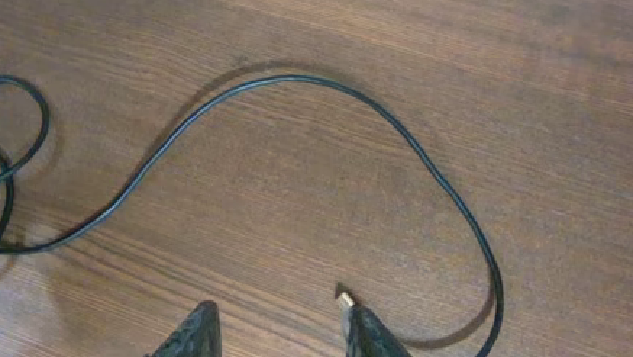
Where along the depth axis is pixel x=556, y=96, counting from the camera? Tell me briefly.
Around 0.429 m.
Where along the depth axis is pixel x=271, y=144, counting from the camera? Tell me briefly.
Around 0.412 m.
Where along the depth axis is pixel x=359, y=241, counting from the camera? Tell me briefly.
Around 0.398 m.
